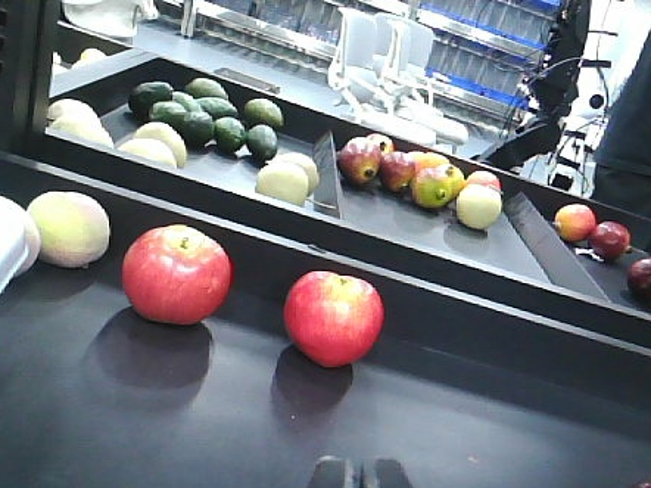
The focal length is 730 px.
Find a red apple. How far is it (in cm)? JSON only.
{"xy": [176, 269], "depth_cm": 65.9}
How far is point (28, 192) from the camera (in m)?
0.773
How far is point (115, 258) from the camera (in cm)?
79.1
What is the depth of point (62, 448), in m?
0.508
